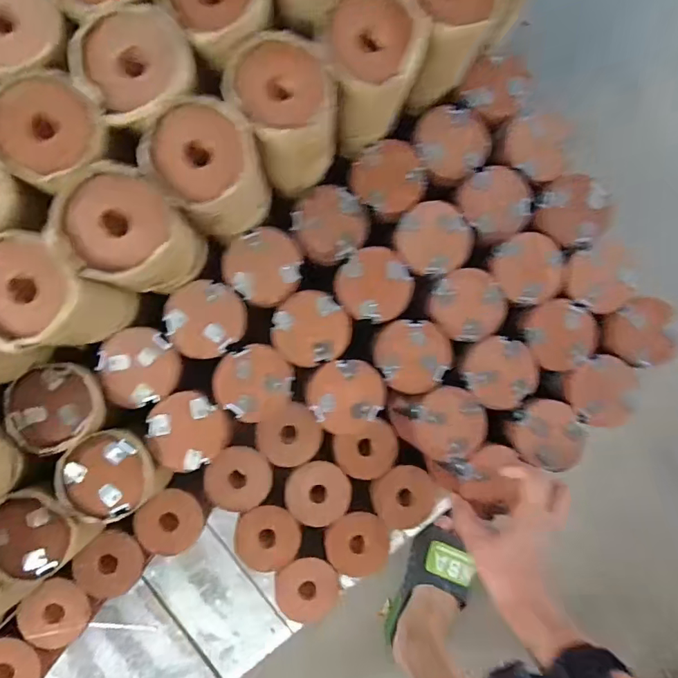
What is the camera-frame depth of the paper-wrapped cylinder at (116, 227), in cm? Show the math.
Opposite edges: (75, 182), (173, 291)
Actual span across the line of sight ≈ 12.7 cm
Span in pixels = √((173 − 75)² + (291 − 182)²) = 147 px
Focal length ≈ 490 px
Distance = focal length × actual span ÷ span in pixels = 490 × 12.7 ÷ 147 = 42.3 cm
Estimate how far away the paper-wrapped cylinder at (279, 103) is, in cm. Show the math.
Opposite edges: (247, 40), (324, 178)
Actual span across the line of sight ≈ 14.5 cm
Span in pixels = √((324 − 247)² + (178 − 40)²) = 158 px
Distance = focal length × actual span ÷ span in pixels = 490 × 14.5 ÷ 158 = 45.0 cm
